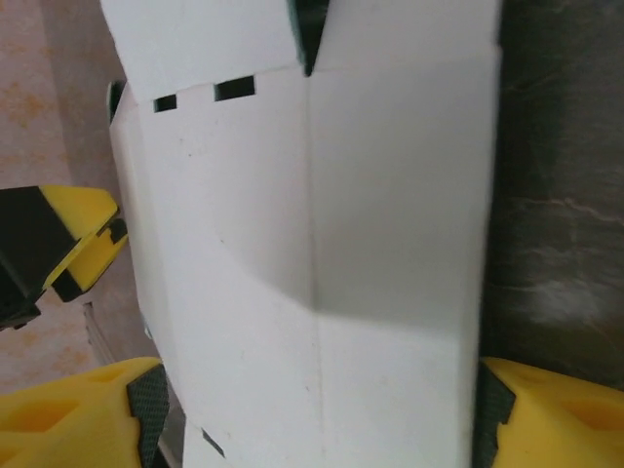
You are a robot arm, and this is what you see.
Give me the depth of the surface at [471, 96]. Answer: 0.065m
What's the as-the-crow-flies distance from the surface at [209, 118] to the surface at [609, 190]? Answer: 0.102m
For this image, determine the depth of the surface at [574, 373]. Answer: 0.080m
